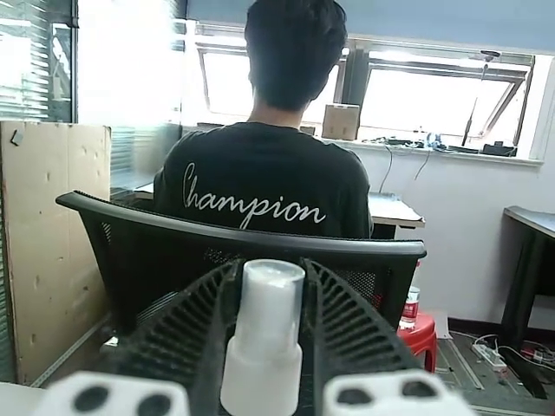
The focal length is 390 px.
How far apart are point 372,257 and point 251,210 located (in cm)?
25.8

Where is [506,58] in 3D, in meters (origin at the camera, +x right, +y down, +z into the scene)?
(0.922, -0.626, 1.638)

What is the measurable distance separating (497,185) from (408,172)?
369 mm

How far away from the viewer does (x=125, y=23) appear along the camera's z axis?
1.272m

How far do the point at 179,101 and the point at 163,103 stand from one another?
0.143 m

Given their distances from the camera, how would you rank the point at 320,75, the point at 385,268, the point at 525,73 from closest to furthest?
the point at 385,268 < the point at 320,75 < the point at 525,73

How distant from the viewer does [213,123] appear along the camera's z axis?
169.6cm

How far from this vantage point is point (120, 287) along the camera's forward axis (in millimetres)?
573

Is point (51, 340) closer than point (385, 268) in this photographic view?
No

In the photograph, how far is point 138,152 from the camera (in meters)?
1.427

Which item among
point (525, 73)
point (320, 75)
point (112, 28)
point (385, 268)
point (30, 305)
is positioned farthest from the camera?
point (525, 73)

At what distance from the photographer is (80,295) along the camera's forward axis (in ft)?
3.618

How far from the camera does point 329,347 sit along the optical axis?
0.300 feet

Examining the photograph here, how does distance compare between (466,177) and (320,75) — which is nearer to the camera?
(320,75)

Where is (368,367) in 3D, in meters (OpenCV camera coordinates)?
(0.018, 0.035, 0.085)

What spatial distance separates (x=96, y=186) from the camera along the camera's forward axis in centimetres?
113.9

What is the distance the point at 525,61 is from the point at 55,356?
1979 mm

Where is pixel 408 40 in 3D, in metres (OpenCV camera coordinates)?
(0.513, -0.699, 1.631)

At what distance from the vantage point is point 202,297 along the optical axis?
0.348 feet

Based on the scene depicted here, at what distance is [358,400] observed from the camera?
0.073 metres

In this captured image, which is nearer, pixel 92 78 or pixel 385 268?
pixel 385 268

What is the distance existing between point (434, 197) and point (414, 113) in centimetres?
39.5

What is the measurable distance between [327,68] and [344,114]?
44.18 inches
